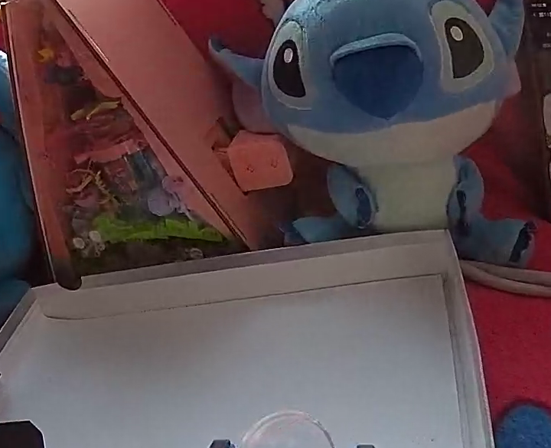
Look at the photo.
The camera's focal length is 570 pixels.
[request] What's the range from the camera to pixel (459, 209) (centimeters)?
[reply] approx. 32.9 centimeters
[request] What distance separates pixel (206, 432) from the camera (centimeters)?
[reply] approx. 28.2 centimeters
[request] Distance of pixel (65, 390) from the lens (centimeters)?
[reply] approx. 33.5 centimeters
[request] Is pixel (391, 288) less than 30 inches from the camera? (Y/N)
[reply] Y
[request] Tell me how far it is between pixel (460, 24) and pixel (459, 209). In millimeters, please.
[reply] approx. 110 millimeters
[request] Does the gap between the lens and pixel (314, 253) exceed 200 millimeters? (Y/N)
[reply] Y
